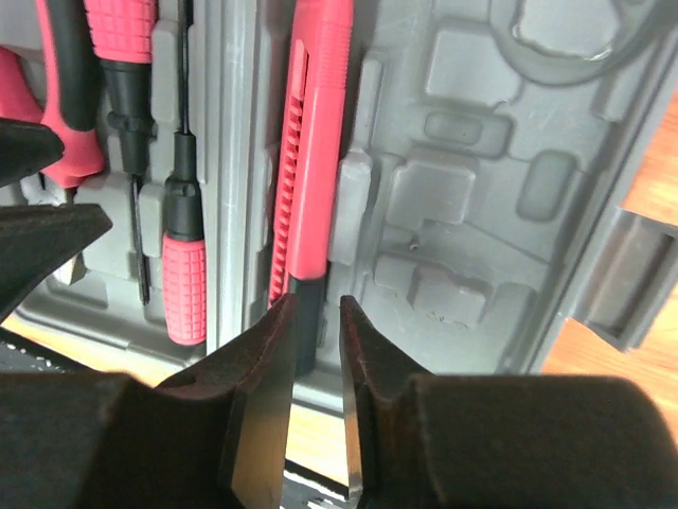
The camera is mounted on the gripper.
Q: What depth would a depth sensor at the camera report for the pink-red cutter seen at [319, 127] (cm)?
A: 13.8 cm.
Q: Point [250, 148] is how far from the camera (cm)?
A: 14.5 cm from the camera.
Q: What's the distance from my viewpoint to point [463, 312] (cm)?
A: 15.2 cm, roughly.
